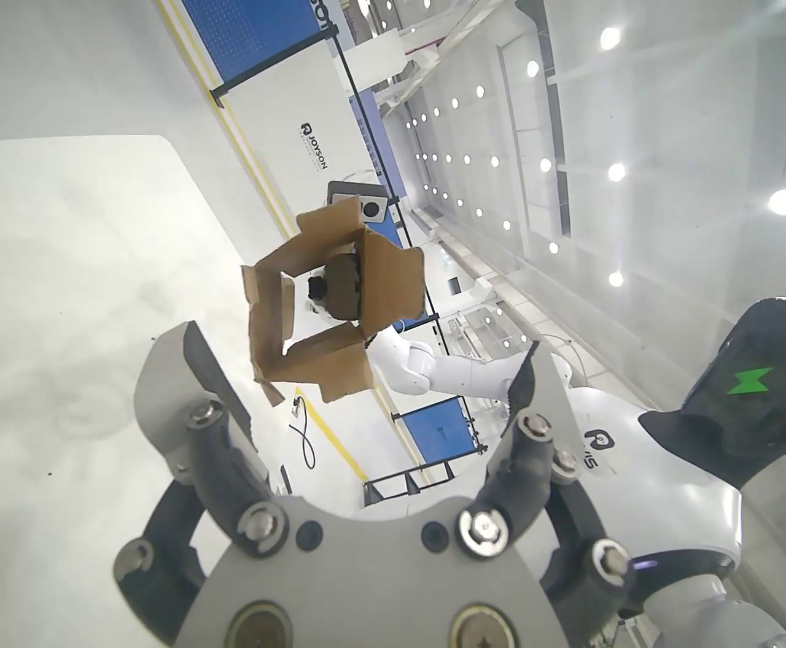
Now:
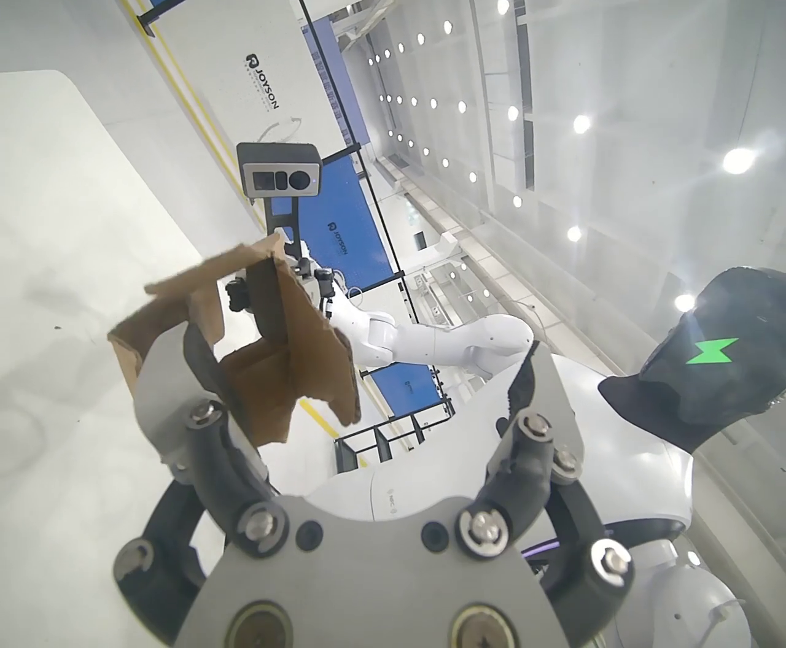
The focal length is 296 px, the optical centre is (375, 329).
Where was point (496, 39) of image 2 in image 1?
[527, 100]
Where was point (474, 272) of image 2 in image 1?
[510, 317]
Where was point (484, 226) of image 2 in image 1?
[520, 272]
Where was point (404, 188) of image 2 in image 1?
[438, 236]
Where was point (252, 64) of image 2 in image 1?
[305, 131]
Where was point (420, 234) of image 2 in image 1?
[454, 280]
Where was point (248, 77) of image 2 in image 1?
[302, 143]
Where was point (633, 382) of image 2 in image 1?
[675, 416]
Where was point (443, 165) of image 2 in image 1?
[476, 215]
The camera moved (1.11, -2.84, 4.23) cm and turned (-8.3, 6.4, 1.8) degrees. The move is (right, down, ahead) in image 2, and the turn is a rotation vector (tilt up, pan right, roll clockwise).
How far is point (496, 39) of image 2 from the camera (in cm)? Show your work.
Same point in image 1: (527, 100)
Lens distortion: too large to triangulate
Estimated depth ≈ 386.8 cm
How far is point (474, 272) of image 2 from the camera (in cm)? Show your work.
Same point in image 1: (510, 317)
Lens distortion: small
Corrected for the turn = (510, 317) rotated by (8.3, -6.4, -1.8) degrees = (473, 271)
Parallax in x = 473 − 474 = -1 px, too small to triangulate
Estimated depth ≈ 629.8 cm
